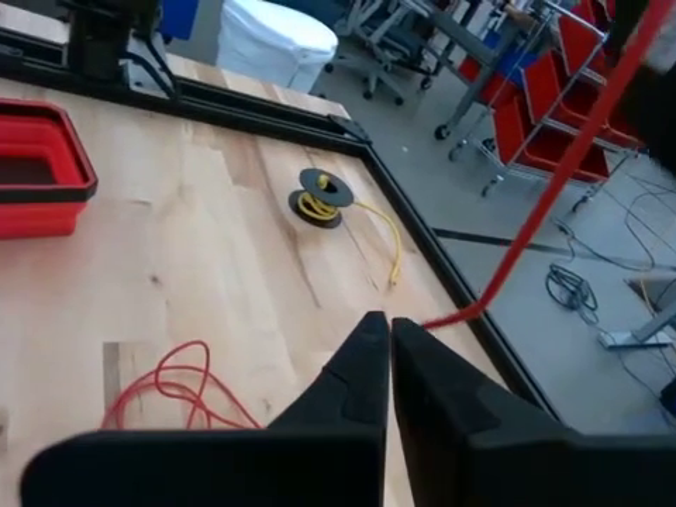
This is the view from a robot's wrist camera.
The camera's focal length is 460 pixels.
**Should you shift left or right to be lined up with the small black spool at pixel 337,196?**
left

**Lateral offset direction of the red tray at pixel 4,173 relative to the TCP: left or right?**
left

**Would moving the gripper 20 centimetres in its pointing direction leave it still before the small black spool at pixel 337,196?**
yes

